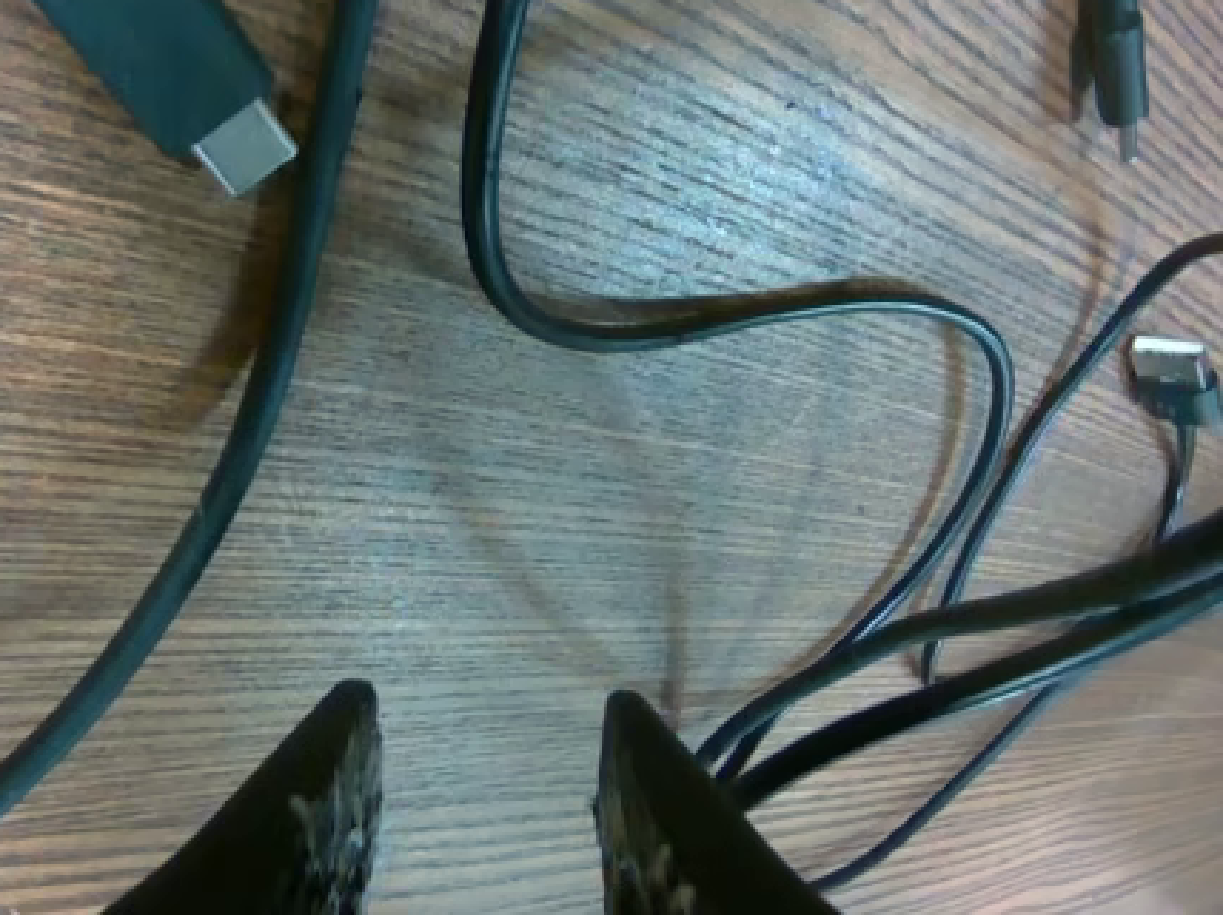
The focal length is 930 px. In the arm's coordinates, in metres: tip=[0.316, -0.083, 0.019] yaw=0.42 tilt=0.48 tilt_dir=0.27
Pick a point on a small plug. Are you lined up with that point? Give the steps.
Small plug: pixel (1173, 371)
Where the gripper would land: (375, 542)
Gap right in the image ~ 0.173 m
Gap up in the image ~ -0.012 m (measured parallel to the ground, though from here the point appears above the landing spot)
Image right, in the arm's axes = (cos(yaw), sin(yaw)) = (cos(0.42), sin(0.42)) = (0.913, 0.408)
Image up, in the arm's axes = (-sin(yaw), cos(yaw)) = (-0.408, 0.913)
Move = gap right * image right + gap up * image up = 0.173 * (0.913, 0.408) + (-0.012) * (-0.408, 0.913) = (0.163, 0.060) m
Target = tip + move = (0.316, -0.083) + (0.163, 0.060) = (0.479, -0.023) m
Distance to move = sqrt(0.163**2 + 0.060**2) = 0.174 m
Lined up (within 0.02 m)? 0.174 >= 0.02, so no
